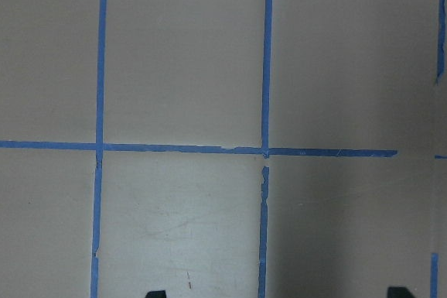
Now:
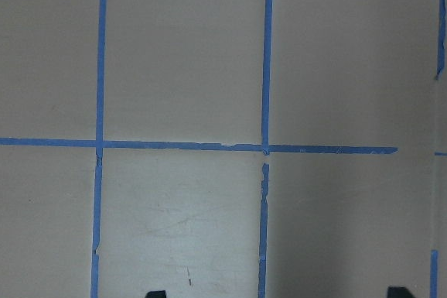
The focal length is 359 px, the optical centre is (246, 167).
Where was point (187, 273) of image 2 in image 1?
[187, 276]
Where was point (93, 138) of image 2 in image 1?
[93, 141]
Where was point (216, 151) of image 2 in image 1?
[216, 154]
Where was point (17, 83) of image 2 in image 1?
[17, 86]
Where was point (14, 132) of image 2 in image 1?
[14, 135]
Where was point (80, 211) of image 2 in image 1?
[79, 214]
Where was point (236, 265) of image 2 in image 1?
[236, 269]
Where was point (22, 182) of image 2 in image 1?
[22, 185]
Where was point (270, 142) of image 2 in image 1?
[270, 145]
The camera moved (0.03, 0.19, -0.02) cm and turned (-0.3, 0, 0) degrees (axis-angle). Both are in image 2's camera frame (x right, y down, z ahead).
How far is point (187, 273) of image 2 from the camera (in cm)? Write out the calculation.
In image 1: (187, 276)
Lens distortion: small
With the camera's turn undone = (187, 276) rotated by (0.3, 0, 0) degrees = (187, 274)
Disparity in y = 274 - 273 = 1 px, too small to triangulate
Depth by eye: about 51.5 cm
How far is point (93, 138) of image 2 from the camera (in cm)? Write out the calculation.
In image 1: (93, 141)
Lens distortion: small
With the camera's turn undone = (93, 141) rotated by (0.3, 0, 0) degrees = (93, 139)
Disparity in y = 139 - 138 = 1 px, too small to triangulate
Depth by eye: about 52.0 cm
